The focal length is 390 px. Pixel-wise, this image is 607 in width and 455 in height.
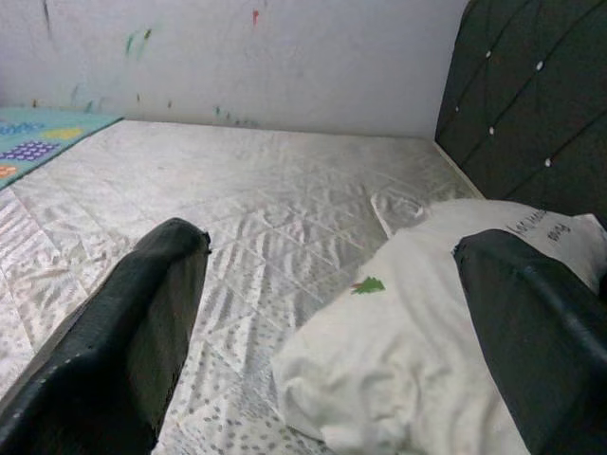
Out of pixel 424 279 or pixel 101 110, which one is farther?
pixel 101 110

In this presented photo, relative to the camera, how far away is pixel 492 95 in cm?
101.5

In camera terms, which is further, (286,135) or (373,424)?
(286,135)

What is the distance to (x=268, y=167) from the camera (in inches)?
44.71

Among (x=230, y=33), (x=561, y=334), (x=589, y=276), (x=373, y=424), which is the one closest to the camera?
(x=561, y=334)

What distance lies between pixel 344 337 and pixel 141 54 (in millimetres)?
1330

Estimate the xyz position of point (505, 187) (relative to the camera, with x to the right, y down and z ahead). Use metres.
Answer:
(0.492, -0.093, 0.934)

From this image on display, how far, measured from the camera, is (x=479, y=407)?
34.5cm

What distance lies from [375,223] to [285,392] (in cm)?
51.6

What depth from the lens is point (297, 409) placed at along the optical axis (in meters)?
0.45

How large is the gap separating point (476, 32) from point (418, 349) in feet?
3.56

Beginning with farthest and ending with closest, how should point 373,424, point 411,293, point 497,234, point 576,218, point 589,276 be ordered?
point 576,218, point 589,276, point 411,293, point 373,424, point 497,234

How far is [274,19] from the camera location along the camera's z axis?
1284 millimetres

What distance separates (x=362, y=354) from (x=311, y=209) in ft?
1.80

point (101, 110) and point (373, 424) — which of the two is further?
point (101, 110)

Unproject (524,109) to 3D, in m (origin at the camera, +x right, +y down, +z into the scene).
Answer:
(0.507, -0.265, 0.876)

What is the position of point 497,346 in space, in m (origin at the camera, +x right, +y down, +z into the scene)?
(0.044, 0.027, 0.087)

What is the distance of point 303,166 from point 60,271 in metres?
0.68

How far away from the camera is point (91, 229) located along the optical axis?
798 millimetres

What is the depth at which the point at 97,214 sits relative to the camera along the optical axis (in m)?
0.85

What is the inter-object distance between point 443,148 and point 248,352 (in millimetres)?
1046

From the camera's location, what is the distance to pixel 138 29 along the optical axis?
132.4cm

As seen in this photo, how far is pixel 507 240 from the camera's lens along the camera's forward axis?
0.296 feet
